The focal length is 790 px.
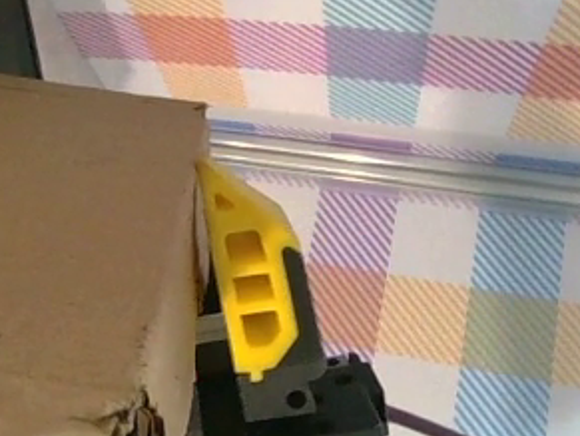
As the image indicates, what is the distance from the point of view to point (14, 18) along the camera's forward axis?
513 millimetres

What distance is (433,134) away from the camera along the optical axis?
860 mm

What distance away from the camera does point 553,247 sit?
2.945 ft

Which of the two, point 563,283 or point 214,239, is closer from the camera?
point 214,239

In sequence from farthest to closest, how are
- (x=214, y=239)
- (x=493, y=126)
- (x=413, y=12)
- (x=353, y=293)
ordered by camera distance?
(x=353, y=293)
(x=493, y=126)
(x=413, y=12)
(x=214, y=239)

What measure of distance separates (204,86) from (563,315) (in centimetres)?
44.6

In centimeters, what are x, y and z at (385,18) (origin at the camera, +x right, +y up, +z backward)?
(7.7, 16.6, -67.4)

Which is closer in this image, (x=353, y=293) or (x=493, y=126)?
(x=493, y=126)

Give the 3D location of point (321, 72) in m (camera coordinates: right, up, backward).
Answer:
(0.028, 0.140, -0.773)

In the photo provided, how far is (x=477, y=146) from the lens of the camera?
34.23 inches

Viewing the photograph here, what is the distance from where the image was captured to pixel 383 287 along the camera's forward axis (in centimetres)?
89.7

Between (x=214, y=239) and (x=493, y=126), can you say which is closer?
(x=214, y=239)

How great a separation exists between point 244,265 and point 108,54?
0.62 m

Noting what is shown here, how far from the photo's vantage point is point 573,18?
25.08 inches

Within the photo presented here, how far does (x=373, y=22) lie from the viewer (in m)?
0.68

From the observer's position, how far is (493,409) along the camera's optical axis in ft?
2.78

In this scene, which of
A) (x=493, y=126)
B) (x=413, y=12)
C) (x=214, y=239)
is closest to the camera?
(x=214, y=239)

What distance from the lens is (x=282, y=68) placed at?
0.78 m

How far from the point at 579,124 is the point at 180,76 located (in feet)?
1.28

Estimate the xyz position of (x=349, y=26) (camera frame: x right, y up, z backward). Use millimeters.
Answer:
(49, 164, -690)

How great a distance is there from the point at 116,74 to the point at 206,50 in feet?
0.43

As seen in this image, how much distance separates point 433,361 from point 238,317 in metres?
0.68

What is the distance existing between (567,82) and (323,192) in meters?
0.30
